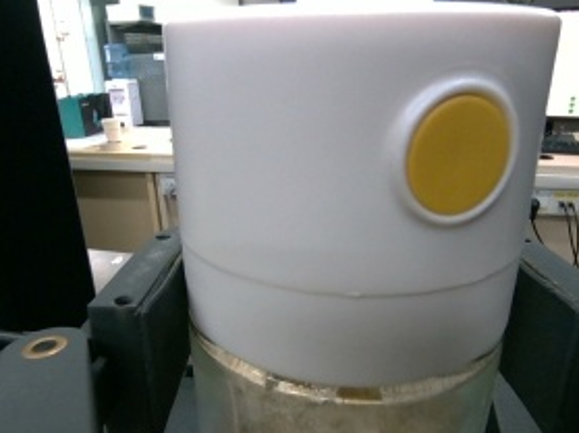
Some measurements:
Input: What depth would a depth sensor at the camera report for the white lid seen at (343, 233) (inches)? Number only.
Output: 2.3
Input: Distance of the spot at pixel (507, 42) from the lens (inches)? Number only.
Output: 2.1
Input: Please compare the spot at pixel (54, 320) and the spot at pixel (256, 214) and say which is nearer to the camera.
Output: spot at pixel (256, 214)
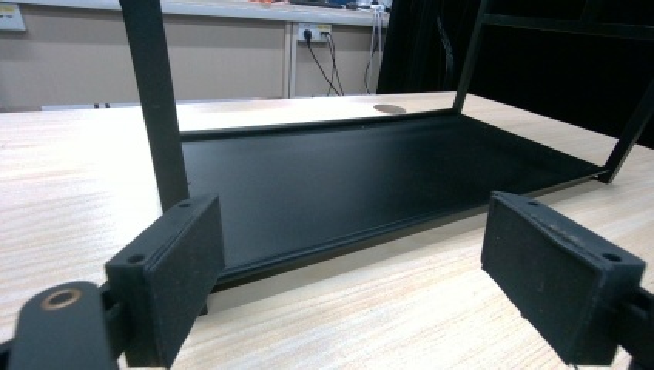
Input: What depth would a depth sensor at the camera report for the rack post seen at (158, 99) (inches)? Number only.
Output: 4.1
Input: Distance of the spot at pixel (428, 80) from the lens (inches)? Number only.
Output: 53.8
Input: Please compare the spot at pixel (451, 318) and the spot at pixel (431, 196) and say which is nearer to the camera.
Output: spot at pixel (451, 318)
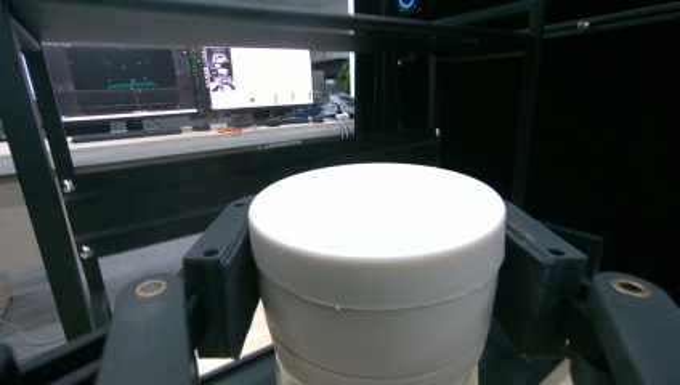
Input: What depth would a depth sensor at the camera report for the spot at pixel (263, 287) (inches)? Number only.
Output: 2.9
Input: Distance of the jar seen at (377, 241) from the lens (inches)? Number only.
Output: 2.4
Input: Please compare the spot at pixel (465, 257) and the spot at pixel (133, 84) and say which is nearer to the camera.
Output: spot at pixel (465, 257)
